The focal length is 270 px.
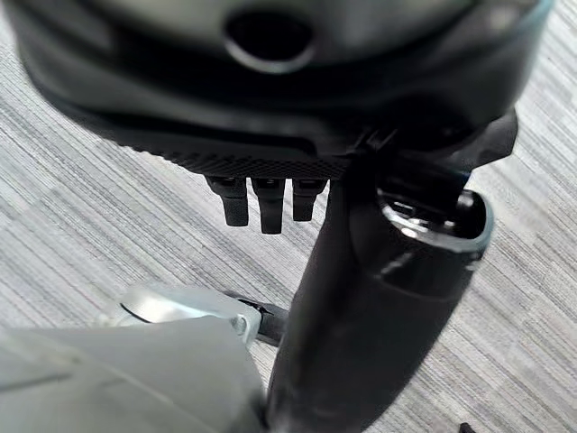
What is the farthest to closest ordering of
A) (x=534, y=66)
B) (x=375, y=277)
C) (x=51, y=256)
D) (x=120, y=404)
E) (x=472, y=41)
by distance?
(x=534, y=66)
(x=51, y=256)
(x=120, y=404)
(x=375, y=277)
(x=472, y=41)

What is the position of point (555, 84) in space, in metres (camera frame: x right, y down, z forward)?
(0.699, -0.391, 0.743)

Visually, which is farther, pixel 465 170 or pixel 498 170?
pixel 498 170

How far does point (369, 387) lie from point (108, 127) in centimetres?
10.5

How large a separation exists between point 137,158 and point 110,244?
0.618 ft

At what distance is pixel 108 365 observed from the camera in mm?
116

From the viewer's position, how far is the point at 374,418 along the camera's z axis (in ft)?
0.34

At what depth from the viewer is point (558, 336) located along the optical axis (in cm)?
63.8

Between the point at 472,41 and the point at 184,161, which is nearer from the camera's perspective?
the point at 472,41

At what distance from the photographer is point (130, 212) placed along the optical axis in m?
0.56

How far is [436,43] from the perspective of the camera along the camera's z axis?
4.7 cm

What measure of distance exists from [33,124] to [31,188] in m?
0.14

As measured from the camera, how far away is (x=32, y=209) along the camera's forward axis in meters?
0.54

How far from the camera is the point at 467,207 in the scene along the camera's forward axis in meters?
0.07

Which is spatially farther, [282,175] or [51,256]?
[51,256]

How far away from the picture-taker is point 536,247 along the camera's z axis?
0.66 meters

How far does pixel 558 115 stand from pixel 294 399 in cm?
99.7

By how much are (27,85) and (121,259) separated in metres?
0.43

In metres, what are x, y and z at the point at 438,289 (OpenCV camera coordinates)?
(0.035, 0.016, 0.070)

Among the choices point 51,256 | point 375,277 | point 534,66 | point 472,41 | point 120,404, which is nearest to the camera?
point 472,41

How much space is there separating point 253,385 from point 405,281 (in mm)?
123

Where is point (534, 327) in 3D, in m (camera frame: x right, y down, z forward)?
(0.539, 0.233, 0.631)

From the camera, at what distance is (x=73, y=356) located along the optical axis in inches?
4.54
